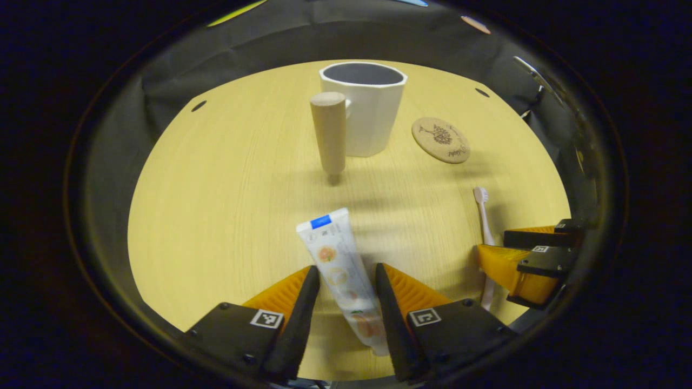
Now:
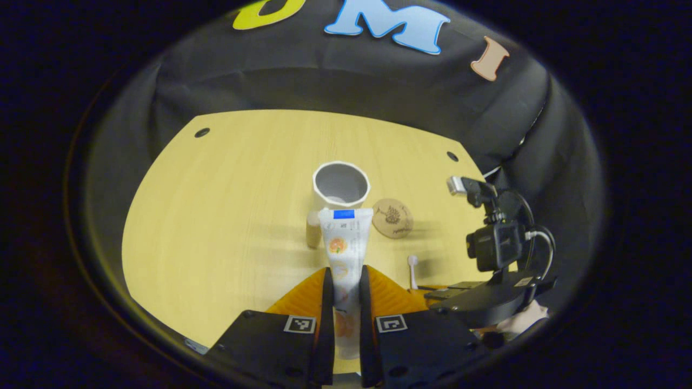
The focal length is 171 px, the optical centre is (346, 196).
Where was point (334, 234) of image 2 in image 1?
moved
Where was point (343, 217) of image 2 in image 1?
moved
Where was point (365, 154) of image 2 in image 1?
hidden
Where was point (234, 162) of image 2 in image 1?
[232, 114]
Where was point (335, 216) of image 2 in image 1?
moved
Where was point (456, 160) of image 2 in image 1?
[487, 96]
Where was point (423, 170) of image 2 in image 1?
[457, 98]
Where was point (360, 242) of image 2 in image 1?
moved
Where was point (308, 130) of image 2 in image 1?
[313, 73]
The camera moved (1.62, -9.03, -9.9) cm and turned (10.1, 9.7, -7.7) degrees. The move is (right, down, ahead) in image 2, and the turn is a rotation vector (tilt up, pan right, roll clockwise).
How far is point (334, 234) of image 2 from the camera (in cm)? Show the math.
In image 1: it moved, so can't triangulate
Estimated depth ≈ 11.6 cm
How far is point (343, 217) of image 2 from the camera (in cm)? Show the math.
In image 1: it moved, so can't triangulate
Estimated depth ≈ 11.9 cm
